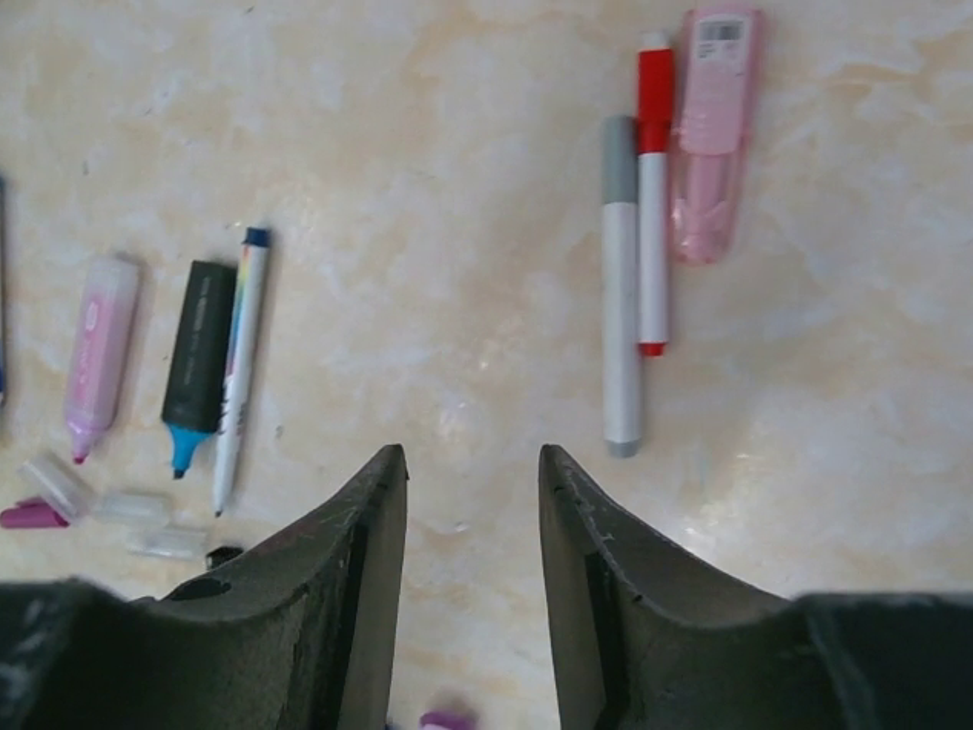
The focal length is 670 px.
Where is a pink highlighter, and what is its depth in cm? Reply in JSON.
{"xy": [114, 273], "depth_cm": 29.9}
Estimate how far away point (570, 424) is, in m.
0.259
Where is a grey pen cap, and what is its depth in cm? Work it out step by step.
Position in the image: (619, 124)
Opposite edges: (619, 115), (619, 201)
Size in the image = 201 - 115 = 86 px
True size: about 3.0 cm
Distance from the camera = focal length * true size / size in the image = 670 * 3.0 / 86 = 23.4 cm
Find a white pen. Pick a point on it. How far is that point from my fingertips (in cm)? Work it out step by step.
Where the fingertips would meet: pixel (473, 458), depth: about 14.9 cm
White pen: pixel (244, 324), depth: about 28.5 cm
Ahead = object depth - fingertip depth = 28.5 - 14.9 = 13.6 cm
Right of the fingertips: about -10.2 cm
Down from the fingertips: about -3.9 cm
Total distance = sqrt(ahead^2 + right^2 + down^2) = sqrt(13.6^2 + (-10.2)^2 + (-3.9)^2) = 17.4 cm
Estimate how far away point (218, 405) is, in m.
0.293
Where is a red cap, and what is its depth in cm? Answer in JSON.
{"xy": [656, 71], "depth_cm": 22.4}
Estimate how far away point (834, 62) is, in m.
0.220
